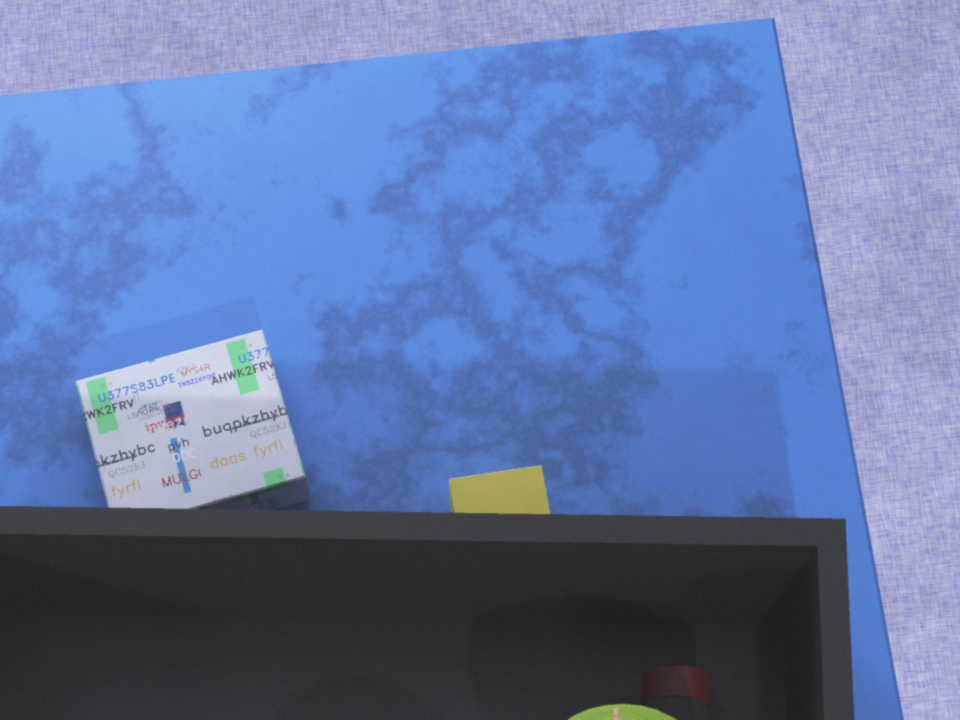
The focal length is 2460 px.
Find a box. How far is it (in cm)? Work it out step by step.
Pixel: (195, 431)
Endpoints: (98, 466), (286, 414)
Size in the image = √((286 − 98)² + (466 − 414)²) = 195 px
Actual size ≈ 8.7 cm
Depth = focal length × actual size ÷ size in the image = 2460 × 8.7 ÷ 195 = 109.8 cm
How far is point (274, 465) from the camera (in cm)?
109.8
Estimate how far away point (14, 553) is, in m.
1.018
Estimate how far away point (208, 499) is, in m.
1.092
